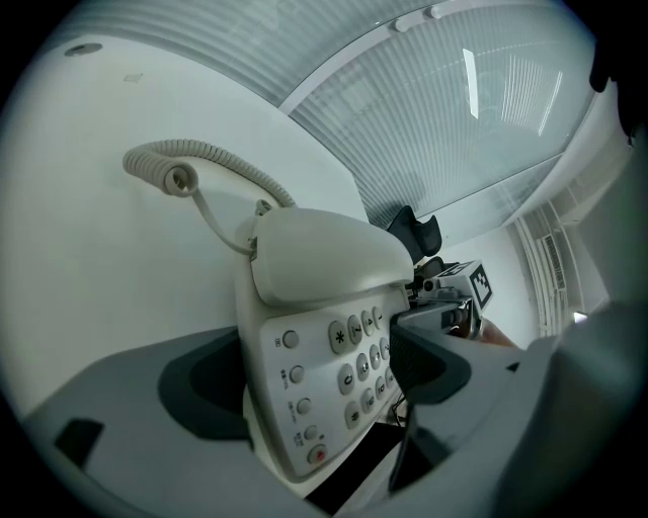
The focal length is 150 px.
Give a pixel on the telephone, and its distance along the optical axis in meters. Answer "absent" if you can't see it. [324, 345], 0.095 m
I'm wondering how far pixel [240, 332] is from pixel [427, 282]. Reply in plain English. Measured in 3D, the distance from pixel [427, 282] to pixel [240, 332] is 0.258 m.
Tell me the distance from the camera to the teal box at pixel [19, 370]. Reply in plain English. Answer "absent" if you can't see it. absent
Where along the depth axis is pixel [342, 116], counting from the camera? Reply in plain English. Measured from the camera, pixel [342, 116] is 0.319 m away.
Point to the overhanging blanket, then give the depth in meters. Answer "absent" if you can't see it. absent
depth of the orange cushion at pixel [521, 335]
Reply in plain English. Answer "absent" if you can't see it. absent
